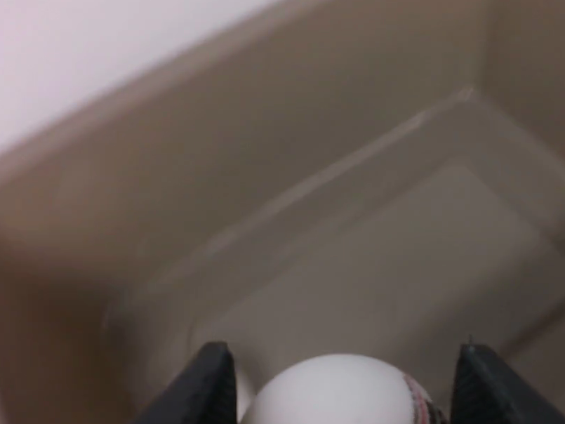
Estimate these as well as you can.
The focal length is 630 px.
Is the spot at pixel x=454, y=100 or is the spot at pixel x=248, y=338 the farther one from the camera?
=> the spot at pixel x=454, y=100
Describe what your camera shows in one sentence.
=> Two black gripper fingers are on either side of a rounded, mostly white object with a dark reddish patterned edge, with the blurry inside of a brown cardboard box behind it.
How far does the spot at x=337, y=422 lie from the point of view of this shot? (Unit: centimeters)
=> about 9 centimetres
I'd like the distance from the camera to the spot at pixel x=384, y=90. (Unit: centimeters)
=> about 36 centimetres
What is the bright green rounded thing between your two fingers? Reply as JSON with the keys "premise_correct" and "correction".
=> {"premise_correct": false, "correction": "The rounded thing between the fingers is mostly white, not bright green."}
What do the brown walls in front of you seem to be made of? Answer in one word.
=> Cardboard
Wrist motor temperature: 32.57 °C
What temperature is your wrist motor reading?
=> It reads 32.57 °C.
